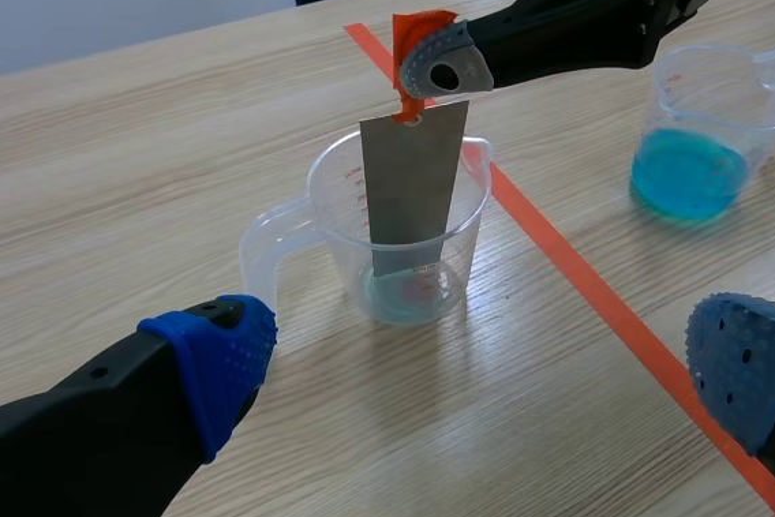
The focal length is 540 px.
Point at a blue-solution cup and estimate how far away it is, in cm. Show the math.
Location: (727, 101)
Opposite edges: (703, 219), (741, 48)
Size in the image = sqrt((741 - 703)^2 + (219 - 48)^2) = 175 px
Physical size ≈ 11.2 cm
Distance = focal length * physical size / size in the image = 540 * 11.2 / 175 = 34.6 cm
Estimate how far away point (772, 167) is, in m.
0.404
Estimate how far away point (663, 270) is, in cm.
34.2
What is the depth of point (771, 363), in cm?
8.7
